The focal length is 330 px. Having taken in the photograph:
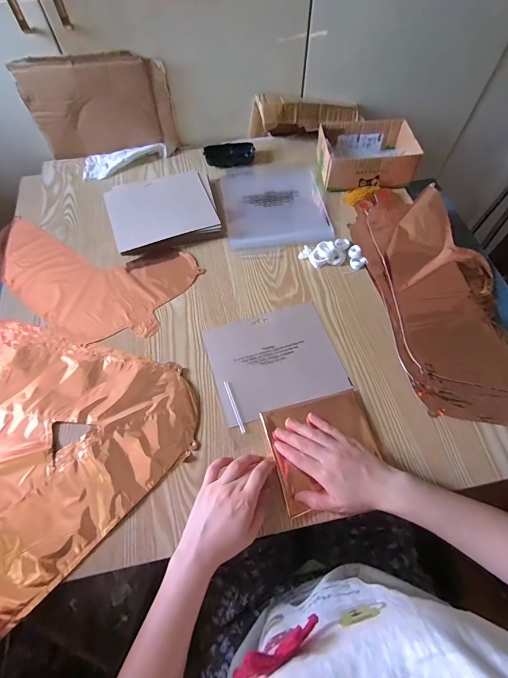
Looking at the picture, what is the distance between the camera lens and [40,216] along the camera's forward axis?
0.674 meters

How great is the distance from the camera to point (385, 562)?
481mm

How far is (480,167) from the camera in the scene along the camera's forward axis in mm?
1087

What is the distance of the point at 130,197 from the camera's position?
0.643 metres

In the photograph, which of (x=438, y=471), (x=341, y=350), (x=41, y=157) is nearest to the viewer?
(x=438, y=471)

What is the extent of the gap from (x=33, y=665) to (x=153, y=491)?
64.1 cm

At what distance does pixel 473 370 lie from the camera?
0.496m

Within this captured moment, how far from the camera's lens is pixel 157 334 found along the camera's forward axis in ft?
1.751

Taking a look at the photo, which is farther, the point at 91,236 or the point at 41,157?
the point at 41,157

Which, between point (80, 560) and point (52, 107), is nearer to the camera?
point (80, 560)

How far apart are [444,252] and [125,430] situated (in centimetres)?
61.9

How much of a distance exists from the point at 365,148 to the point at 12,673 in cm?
131.9

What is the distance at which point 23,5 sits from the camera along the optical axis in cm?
53.0

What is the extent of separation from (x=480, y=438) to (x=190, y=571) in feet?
1.354

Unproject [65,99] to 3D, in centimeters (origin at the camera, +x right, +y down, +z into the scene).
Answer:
(-37.6, -47.8, 64.9)

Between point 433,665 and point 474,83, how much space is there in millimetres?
1147

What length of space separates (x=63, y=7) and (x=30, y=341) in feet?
1.804

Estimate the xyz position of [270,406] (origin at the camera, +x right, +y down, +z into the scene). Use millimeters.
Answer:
(23, 96, 467)

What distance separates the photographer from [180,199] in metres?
0.649

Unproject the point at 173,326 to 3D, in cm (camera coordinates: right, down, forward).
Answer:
(-13.4, -2.0, 53.9)

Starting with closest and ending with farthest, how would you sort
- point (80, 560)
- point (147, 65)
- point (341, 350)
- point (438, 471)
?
point (80, 560)
point (438, 471)
point (341, 350)
point (147, 65)

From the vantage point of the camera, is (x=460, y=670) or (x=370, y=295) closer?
(x=460, y=670)

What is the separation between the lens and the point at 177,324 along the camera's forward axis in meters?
0.541
